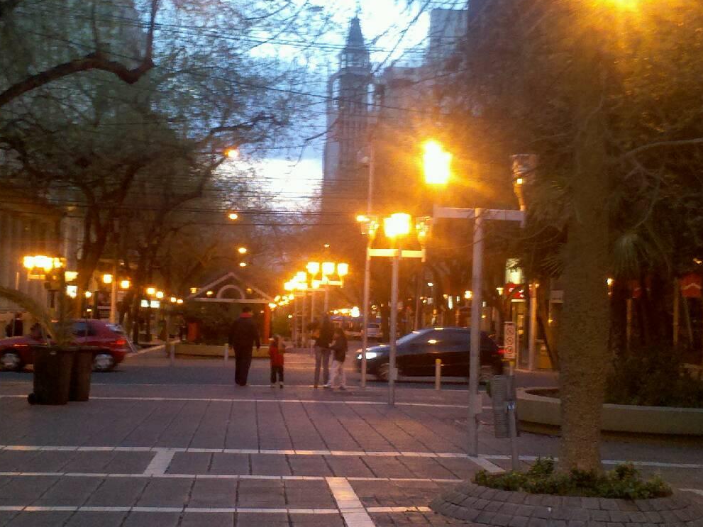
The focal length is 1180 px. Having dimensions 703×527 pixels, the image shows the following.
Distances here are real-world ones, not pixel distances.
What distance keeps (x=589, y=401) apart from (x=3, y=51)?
13.6 metres

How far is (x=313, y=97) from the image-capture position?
18176 millimetres

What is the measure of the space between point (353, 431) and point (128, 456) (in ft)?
15.8

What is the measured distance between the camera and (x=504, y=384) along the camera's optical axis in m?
12.5

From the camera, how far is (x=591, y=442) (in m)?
10.9

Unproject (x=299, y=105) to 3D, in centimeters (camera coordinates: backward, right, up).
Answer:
(-2226, -98, 298)

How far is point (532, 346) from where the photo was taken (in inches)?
1852

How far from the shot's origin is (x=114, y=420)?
63.7 feet

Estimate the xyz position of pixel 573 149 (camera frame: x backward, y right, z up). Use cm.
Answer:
(-1084, 203, 104)

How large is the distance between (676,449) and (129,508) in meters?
10.2

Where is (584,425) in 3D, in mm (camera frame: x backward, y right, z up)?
(-10897, 2138, -1482)

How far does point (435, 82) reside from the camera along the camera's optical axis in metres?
11.7

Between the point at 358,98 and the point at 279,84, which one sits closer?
the point at 358,98

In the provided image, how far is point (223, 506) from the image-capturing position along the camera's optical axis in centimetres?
1097

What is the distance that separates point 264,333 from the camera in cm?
5837

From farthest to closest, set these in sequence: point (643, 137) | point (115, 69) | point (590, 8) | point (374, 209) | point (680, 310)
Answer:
point (680, 310), point (374, 209), point (115, 69), point (643, 137), point (590, 8)

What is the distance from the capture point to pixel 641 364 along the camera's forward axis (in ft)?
64.9

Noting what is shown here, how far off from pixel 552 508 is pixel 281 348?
61.0ft

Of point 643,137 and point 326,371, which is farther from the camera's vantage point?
point 326,371

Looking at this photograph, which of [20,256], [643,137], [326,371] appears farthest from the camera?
[20,256]

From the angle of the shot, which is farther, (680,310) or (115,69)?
(680,310)

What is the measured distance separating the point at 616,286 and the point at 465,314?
41141mm

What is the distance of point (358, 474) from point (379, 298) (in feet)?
210
